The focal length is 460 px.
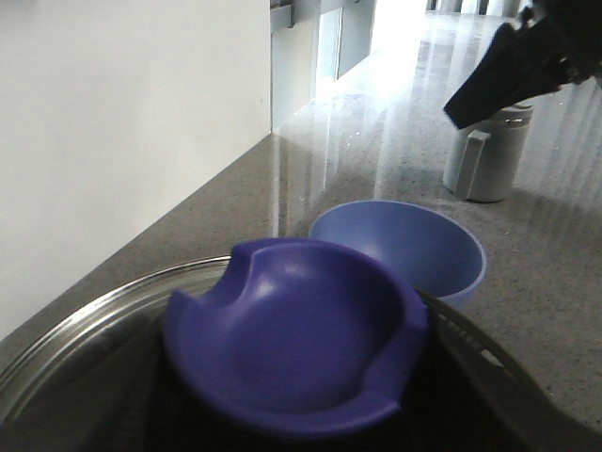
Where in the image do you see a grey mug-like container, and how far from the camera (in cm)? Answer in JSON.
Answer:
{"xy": [489, 151], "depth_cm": 56.2}

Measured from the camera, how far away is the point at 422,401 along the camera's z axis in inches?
4.15

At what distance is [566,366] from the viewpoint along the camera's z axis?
0.372m

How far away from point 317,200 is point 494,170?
0.221m

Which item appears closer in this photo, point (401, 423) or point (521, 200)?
point (401, 423)

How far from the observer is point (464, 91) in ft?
1.103

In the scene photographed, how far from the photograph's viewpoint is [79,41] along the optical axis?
372mm

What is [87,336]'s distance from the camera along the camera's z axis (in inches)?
7.14

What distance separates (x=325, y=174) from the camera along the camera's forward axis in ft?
2.104

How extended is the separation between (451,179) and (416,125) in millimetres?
234

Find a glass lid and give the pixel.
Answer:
[85, 330]

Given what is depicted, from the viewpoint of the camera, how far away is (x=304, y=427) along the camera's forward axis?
0.257ft

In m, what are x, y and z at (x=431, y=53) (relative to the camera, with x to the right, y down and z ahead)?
(0.369, -0.437, 1.327)

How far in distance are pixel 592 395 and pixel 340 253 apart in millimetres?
336

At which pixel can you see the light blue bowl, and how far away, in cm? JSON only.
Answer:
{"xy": [400, 250], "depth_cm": 46.2}

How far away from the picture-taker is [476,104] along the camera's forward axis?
333 mm

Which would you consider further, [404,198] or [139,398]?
[404,198]

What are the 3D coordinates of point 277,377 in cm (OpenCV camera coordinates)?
(-0.5, 3.5, 9.5)

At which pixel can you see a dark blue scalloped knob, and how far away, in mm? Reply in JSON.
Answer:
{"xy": [296, 344], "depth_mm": 103}

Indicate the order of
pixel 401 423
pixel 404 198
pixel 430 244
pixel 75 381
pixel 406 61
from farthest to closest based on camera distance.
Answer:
pixel 406 61 > pixel 404 198 > pixel 430 244 > pixel 401 423 > pixel 75 381

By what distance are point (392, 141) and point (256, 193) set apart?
0.929ft
